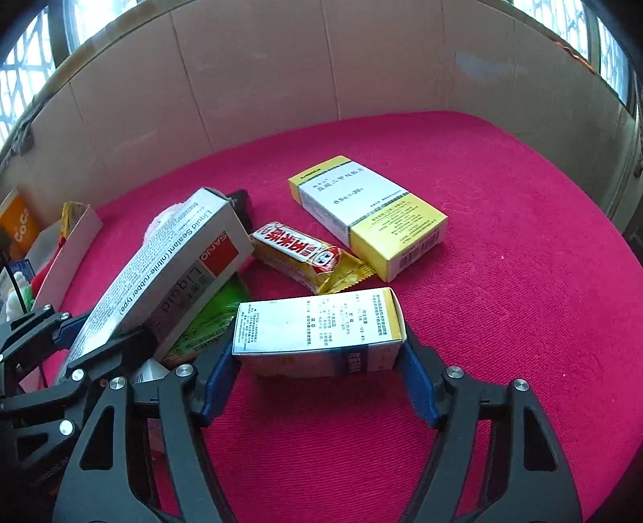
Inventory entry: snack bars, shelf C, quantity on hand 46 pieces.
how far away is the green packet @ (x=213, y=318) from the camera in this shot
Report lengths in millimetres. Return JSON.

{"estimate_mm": 130}

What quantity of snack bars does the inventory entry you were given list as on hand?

The entry lists 46 pieces on hand.

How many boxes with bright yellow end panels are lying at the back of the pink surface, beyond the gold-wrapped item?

There is one box like that at the back.

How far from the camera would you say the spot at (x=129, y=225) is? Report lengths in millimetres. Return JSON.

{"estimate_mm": 248}

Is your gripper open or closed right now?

Your gripper is open, with its two black fingers spread well apart.

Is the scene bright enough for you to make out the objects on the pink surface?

Yes, the scene is well lit and the objects on the pink surface are easy to make out.

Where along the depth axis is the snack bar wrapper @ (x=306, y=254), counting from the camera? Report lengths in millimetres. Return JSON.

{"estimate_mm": 137}

